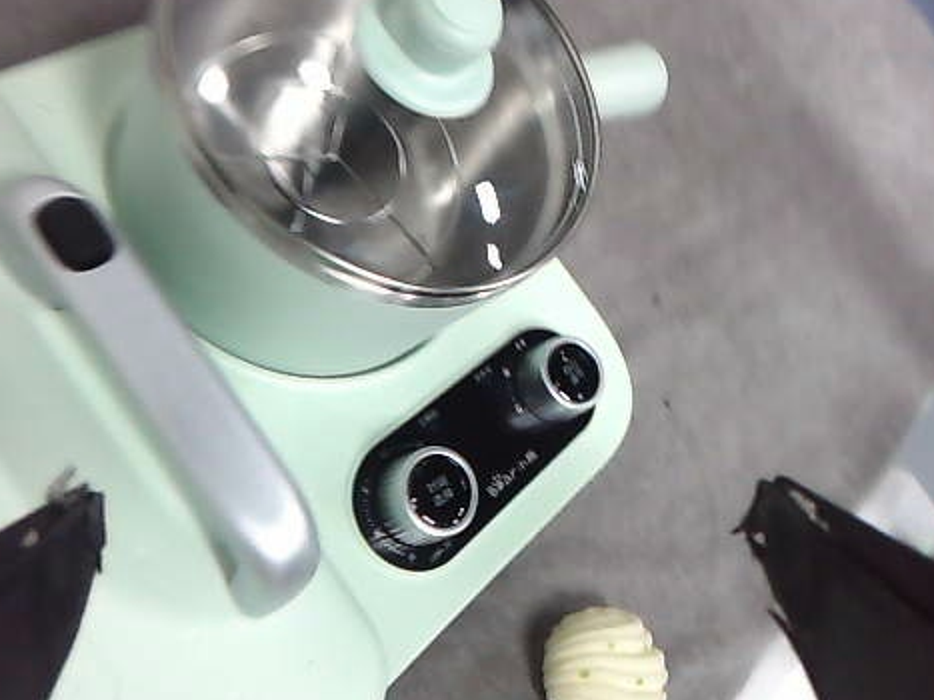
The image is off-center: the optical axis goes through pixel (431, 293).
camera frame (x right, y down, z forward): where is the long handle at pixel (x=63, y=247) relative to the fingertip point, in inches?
(-4.0, -1.7, 4.9)
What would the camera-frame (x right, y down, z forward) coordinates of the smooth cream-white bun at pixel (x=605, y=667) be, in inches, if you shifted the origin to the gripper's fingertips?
(2.9, 5.1, 10.4)
